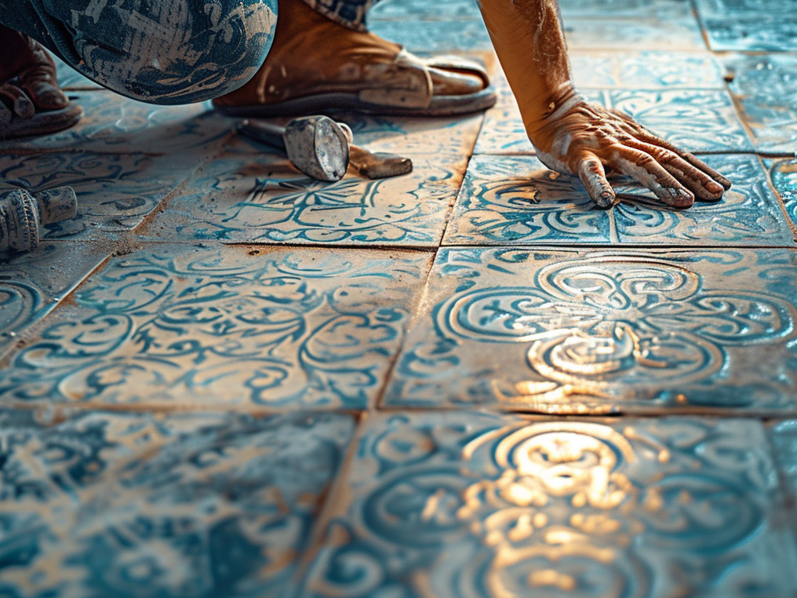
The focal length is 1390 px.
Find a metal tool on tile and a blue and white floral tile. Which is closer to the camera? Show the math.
Metal tool on tile: pixel (324, 148), depth ≈ 119.2 cm
Blue and white floral tile: pixel (626, 333), depth ≈ 94.1 cm
Depths: 94.1 < 119.2
Closer: blue and white floral tile
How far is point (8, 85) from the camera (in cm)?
133.4
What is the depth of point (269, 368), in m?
0.91
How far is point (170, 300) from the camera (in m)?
0.99
